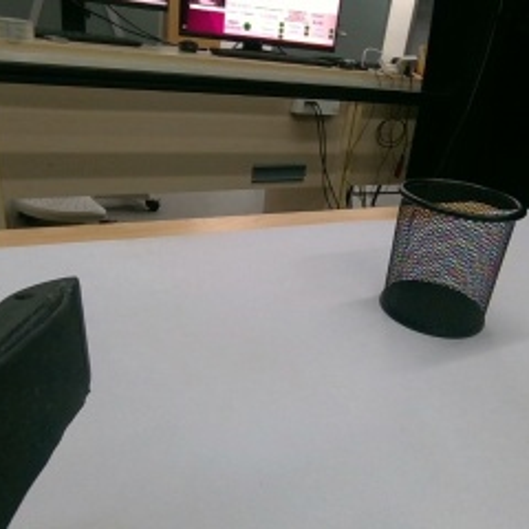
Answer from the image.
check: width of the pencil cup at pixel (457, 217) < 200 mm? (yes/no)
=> Yes
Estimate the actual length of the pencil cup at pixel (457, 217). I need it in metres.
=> I'd put the pencil cup at pixel (457, 217) at 0.12 m.
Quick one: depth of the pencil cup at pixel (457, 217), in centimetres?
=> Approximately 32 cm.
